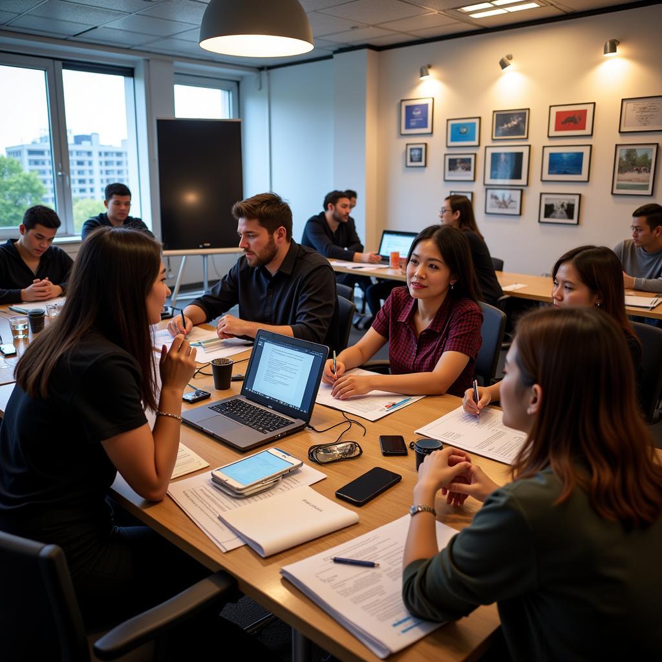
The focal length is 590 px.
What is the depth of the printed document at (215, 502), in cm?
132.8
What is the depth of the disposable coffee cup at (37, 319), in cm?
276.6
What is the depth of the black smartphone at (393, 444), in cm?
157.3
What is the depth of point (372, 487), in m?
1.363
